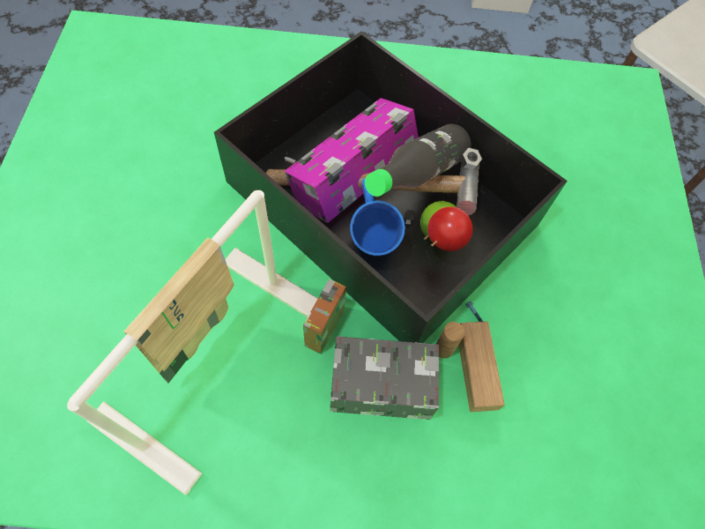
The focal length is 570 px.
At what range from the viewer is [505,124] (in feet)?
3.25

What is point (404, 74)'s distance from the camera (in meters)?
0.89

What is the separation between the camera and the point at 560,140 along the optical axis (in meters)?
0.98

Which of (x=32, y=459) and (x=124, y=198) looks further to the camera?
(x=124, y=198)

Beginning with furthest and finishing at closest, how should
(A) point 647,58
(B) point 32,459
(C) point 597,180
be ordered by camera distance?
(A) point 647,58, (C) point 597,180, (B) point 32,459

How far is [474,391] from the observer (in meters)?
0.74

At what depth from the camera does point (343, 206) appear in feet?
2.81

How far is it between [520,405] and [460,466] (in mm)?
119

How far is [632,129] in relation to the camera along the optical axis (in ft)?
3.28

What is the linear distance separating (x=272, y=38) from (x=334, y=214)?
0.42 m

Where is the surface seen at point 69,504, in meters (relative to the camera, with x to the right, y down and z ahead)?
(-0.341, 0.289, 0.685)

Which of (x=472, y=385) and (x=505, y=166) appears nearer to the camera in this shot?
(x=472, y=385)

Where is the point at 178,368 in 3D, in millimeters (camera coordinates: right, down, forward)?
(-219, 131, 717)

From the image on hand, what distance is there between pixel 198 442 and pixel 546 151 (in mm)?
715

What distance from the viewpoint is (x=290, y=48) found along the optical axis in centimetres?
104.9

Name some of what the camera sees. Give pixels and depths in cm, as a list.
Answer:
- block [480, 368]: 75.5 cm
- bottle [420, 160]: 75.1 cm
- box [385, 378]: 70.5 cm
- mug [376, 226]: 85.3 cm

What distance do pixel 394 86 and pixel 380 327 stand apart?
15.70 inches

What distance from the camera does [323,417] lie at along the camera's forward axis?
747 millimetres
